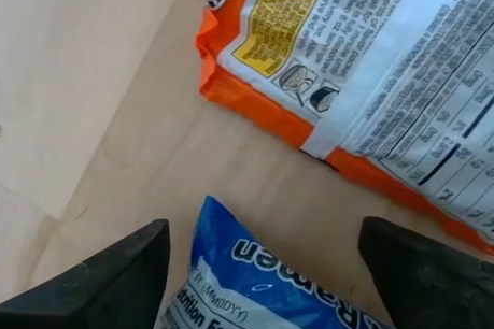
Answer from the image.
**Question:** Using the usual image convention with the origin at the top-left corner, which has a smaller row index: the orange-white packet at (397, 77) or the blue-white packet at (257, 310)?
**Answer:** the orange-white packet

**Question:** Which side of the photo, top or bottom, should a crop start from so that the orange-white packet at (397, 77) disappears before the blue-white packet at (257, 310)?
**Answer:** top

**Question:** If the orange-white packet at (397, 77) were nudged slightly leftward in the image, would it get farther sideways from the blue-white packet at (257, 310)?
**Answer:** no

**Question:** If you tore the picture into two strips with a vertical tear separating the blue-white packet at (257, 310) from the orange-white packet at (397, 77), which strip would the orange-white packet at (397, 77) be on, the left or right strip?
**Answer:** right

